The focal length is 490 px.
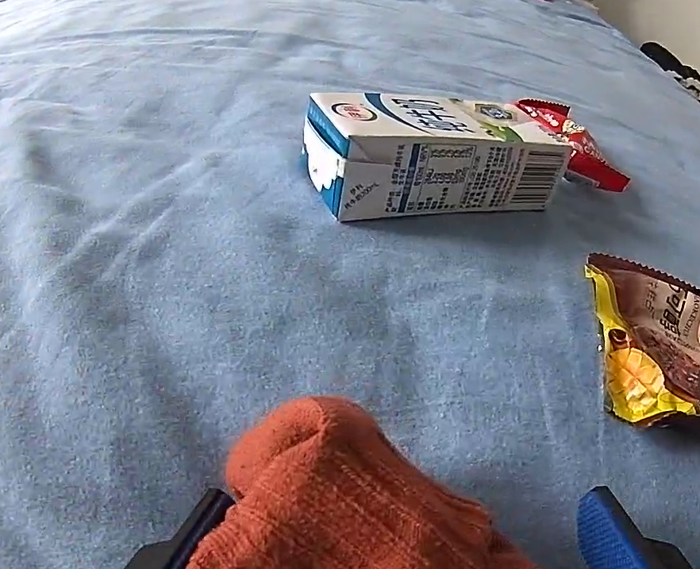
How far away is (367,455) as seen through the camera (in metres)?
0.080

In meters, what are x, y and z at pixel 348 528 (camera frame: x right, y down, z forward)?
(-0.001, 0.039, 0.071)

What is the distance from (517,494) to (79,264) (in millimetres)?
162

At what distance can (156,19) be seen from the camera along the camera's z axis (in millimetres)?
436

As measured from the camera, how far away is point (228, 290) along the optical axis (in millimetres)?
156

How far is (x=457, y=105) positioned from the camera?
0.216 meters

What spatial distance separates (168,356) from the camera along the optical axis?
13.4 centimetres

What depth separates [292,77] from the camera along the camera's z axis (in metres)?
0.316

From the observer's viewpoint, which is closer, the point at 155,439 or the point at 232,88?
the point at 155,439

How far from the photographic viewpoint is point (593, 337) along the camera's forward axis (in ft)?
0.525

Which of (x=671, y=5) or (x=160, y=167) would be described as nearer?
(x=160, y=167)

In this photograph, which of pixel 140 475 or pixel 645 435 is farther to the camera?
pixel 645 435

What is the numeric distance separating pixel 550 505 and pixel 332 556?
0.232 feet

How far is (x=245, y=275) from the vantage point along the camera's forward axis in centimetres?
16.2

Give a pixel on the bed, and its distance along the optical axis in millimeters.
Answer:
[90,249], 164 millimeters

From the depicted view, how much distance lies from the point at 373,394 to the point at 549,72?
45.7 centimetres

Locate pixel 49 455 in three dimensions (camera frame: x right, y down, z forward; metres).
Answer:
(-0.081, 0.040, 0.106)

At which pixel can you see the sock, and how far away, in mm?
(375, 566), 68 mm

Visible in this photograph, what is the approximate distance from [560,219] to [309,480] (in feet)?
0.631
